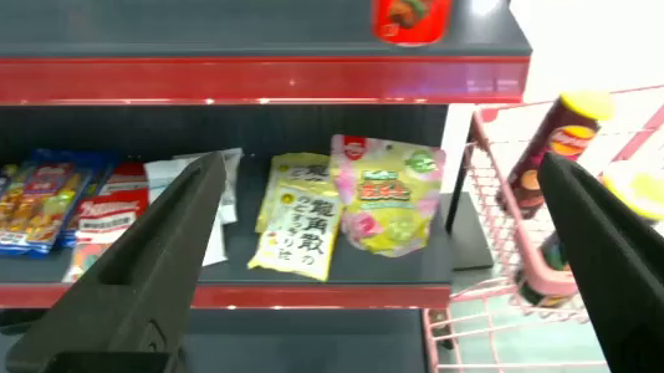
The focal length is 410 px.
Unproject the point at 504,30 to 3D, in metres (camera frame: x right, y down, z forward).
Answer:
(0.156, -0.141, 0.363)

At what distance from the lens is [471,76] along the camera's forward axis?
353mm

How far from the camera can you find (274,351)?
1000mm

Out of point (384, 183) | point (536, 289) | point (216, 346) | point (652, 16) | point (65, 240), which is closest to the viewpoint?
point (536, 289)

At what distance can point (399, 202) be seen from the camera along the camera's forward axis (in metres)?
0.626

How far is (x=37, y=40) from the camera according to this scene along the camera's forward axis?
1.275ft

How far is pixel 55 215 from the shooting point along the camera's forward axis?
2.467ft

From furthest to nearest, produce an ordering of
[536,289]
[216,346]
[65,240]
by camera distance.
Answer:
[216,346] > [65,240] > [536,289]

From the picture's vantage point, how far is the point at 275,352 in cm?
99.8

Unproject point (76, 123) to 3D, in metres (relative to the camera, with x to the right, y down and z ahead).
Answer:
(-0.501, -0.124, 0.830)

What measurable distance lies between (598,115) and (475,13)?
212 mm

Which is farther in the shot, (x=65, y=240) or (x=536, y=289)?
(x=65, y=240)

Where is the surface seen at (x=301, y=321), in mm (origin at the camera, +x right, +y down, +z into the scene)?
(-74, 336, 1037)

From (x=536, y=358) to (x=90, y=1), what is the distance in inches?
47.32

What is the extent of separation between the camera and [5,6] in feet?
1.486

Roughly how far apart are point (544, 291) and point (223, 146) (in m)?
0.643

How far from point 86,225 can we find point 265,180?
12.44 inches

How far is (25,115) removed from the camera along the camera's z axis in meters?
0.820

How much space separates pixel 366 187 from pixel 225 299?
0.984 ft

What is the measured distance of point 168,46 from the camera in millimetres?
368

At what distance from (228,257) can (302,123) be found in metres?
0.286

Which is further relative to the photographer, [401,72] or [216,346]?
[216,346]

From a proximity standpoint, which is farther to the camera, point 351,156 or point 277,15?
point 351,156
